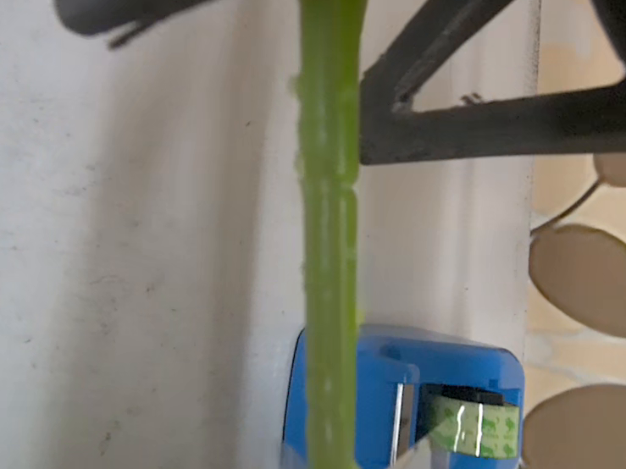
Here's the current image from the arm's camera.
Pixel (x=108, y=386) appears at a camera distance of 0.157 m.
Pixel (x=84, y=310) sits 0.150 m from the camera.
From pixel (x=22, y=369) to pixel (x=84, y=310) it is 0.019 m.
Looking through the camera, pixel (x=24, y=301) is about 0.138 m away.
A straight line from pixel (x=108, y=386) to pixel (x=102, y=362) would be 0.007 m long.
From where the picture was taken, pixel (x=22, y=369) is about 0.138 m away.
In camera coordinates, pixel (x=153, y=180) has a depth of 0.166 m.
